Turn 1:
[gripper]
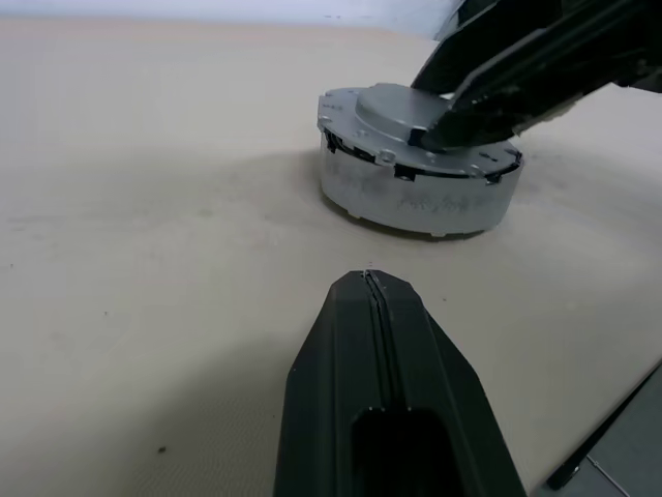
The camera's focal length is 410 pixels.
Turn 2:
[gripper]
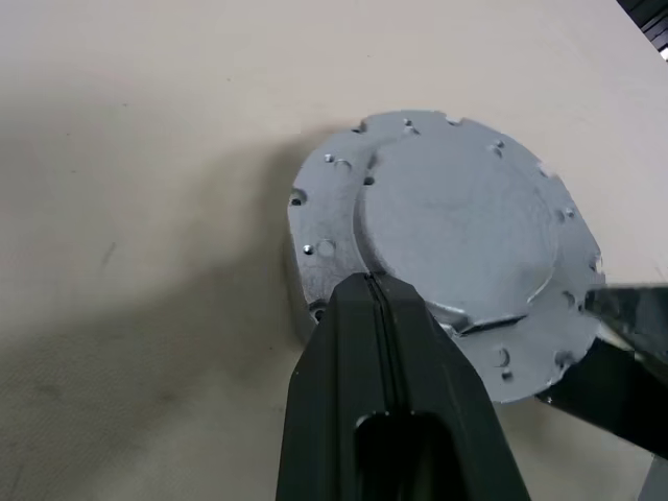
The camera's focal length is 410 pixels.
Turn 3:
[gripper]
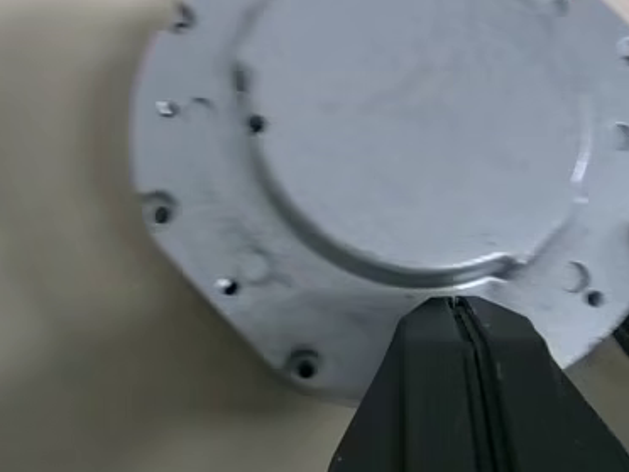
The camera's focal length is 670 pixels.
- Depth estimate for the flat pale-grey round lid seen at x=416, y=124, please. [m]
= 0.103
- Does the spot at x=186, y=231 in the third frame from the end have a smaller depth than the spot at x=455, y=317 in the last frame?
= No.
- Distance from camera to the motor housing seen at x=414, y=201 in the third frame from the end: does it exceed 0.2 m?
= No.
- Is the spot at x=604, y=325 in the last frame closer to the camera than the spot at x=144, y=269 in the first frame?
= Yes.
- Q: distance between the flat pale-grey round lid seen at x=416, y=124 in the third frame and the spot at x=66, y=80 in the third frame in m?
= 0.072
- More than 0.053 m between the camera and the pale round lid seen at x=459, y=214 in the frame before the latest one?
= Yes.
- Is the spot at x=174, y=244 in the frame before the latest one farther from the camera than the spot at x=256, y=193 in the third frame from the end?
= No.
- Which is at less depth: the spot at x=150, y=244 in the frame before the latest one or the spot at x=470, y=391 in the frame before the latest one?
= spot at x=470, y=391 in the frame before the latest one
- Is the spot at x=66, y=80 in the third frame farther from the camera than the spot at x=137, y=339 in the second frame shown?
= Yes.
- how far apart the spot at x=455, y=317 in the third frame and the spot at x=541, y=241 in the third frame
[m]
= 0.029
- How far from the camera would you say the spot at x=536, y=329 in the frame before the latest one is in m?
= 0.108
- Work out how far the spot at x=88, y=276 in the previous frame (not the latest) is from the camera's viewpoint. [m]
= 0.108
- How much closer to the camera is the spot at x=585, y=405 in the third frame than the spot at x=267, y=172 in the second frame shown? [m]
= 0.077
